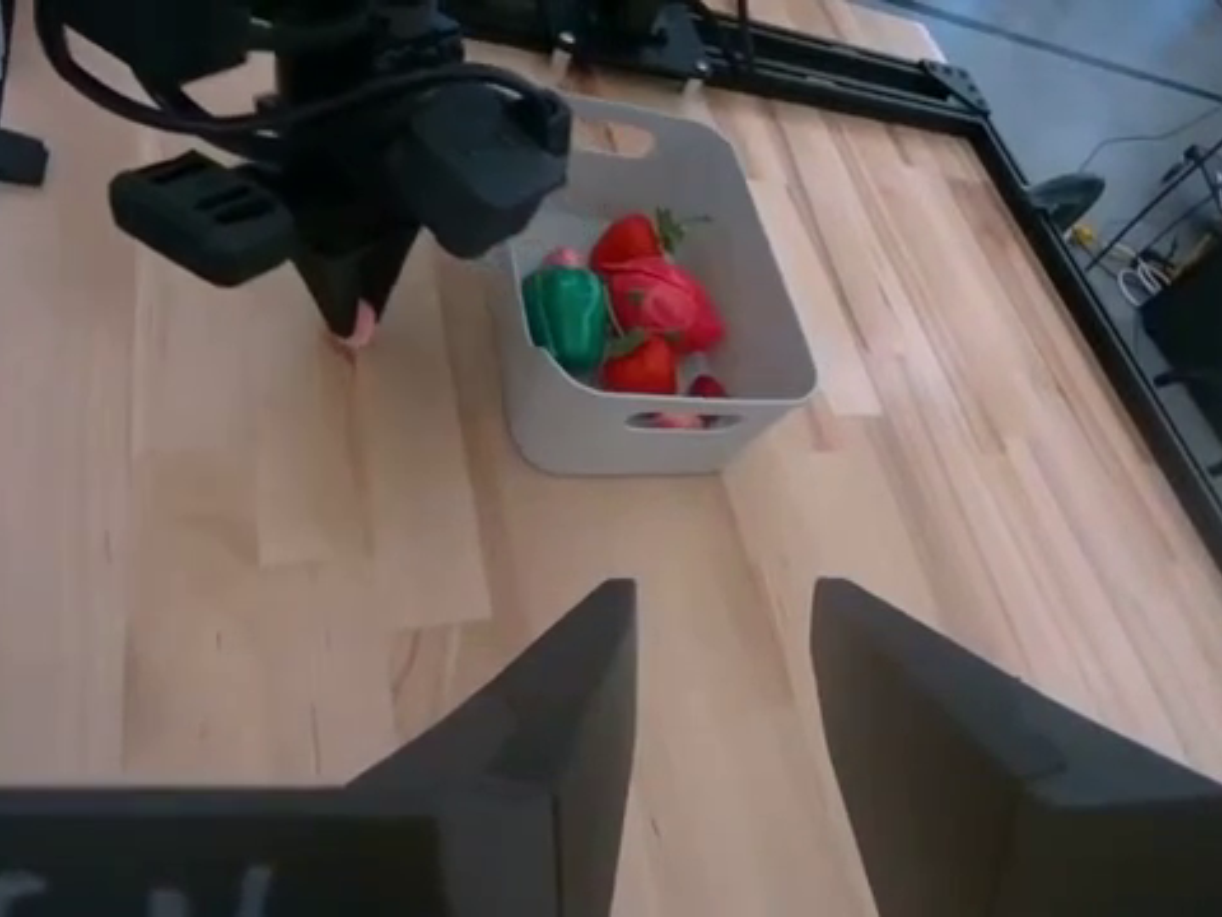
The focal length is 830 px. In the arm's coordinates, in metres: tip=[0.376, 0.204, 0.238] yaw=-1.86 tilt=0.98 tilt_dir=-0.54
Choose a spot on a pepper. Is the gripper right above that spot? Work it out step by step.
Pepper: at (566, 294)
Going straight down, the gripper lands at: (448, 859)
Gap right in the picture ≈ 0.015 m
Gap up in the picture ≈ 0.250 m
Picture right, in the arm's axes = (cos(yaw), sin(yaw)) = (cos(-1.86), sin(-1.86)) = (-0.285, -0.958)
Picture up, in the arm's axes = (-sin(yaw), cos(yaw)) = (0.958, -0.285)
Move = gap right × picture right + gap up × picture up = 0.015 × (-0.285, -0.958) + 0.250 × (0.958, -0.285) = (0.235, -0.086) m
Target = tip + move = (0.376, 0.204) + (0.235, -0.086) = (0.611, 0.118) m
Distance to move = √(0.235² + (-0.086)²) = 0.250 m
Lined up (within 0.02 m)? 0.250 ≥ 0.02, so no
